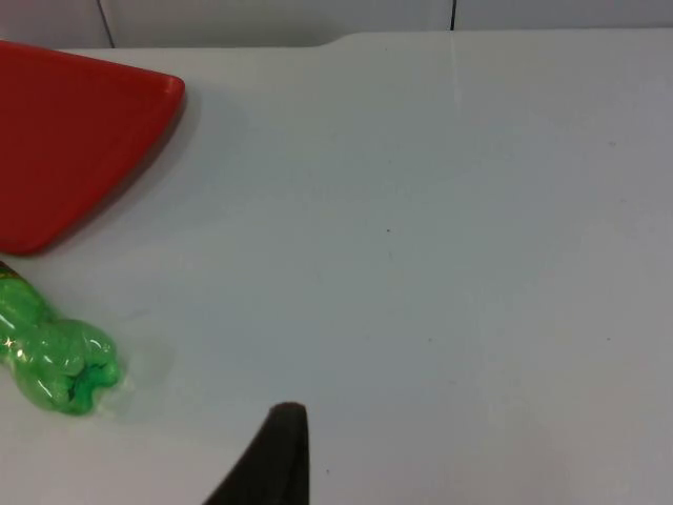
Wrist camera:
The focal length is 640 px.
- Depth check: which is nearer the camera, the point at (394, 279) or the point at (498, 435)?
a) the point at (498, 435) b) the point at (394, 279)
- a) the point at (498, 435)
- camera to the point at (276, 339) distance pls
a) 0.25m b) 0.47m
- b) 0.47m
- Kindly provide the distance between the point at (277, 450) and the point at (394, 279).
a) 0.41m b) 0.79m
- a) 0.41m
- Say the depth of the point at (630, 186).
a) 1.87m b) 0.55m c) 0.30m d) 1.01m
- b) 0.55m
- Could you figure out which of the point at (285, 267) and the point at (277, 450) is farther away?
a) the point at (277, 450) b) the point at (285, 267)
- b) the point at (285, 267)
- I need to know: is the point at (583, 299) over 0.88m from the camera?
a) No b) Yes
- a) No
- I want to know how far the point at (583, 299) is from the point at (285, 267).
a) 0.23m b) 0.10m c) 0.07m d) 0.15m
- a) 0.23m
